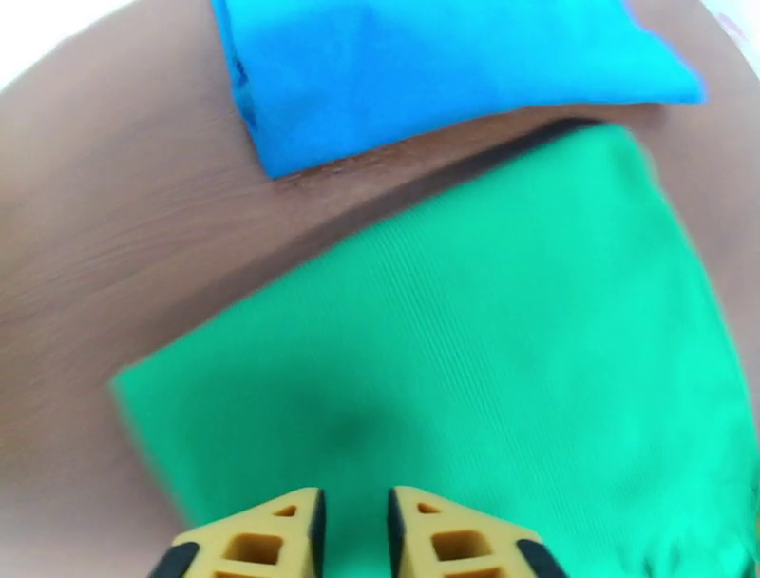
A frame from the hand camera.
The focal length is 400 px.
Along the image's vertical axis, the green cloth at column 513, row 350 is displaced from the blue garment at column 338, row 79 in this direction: down.
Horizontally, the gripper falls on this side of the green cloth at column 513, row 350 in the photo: left
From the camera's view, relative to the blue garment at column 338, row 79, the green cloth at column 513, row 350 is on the right.
